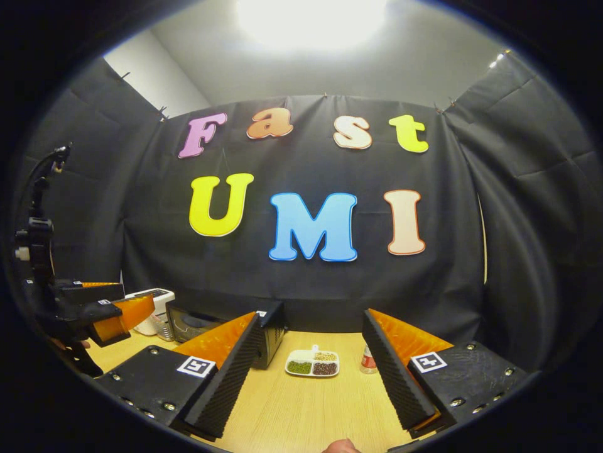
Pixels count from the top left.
The white divided plate at (313, 365) sits 18 inches from the camera.
In the comparison between the bottle at (367, 361) and the oven at (194, 322), the closer to the camera is the bottle.
Between the spot at (273, 228) and the spot at (197, 105), the one lying at greater depth is the spot at (197, 105).
Along the camera's viewing axis, the spot at (292, 167) is 32 inches out.
Between the spot at (259, 104) and the spot at (479, 231), the one lying at greater depth is the spot at (259, 104).
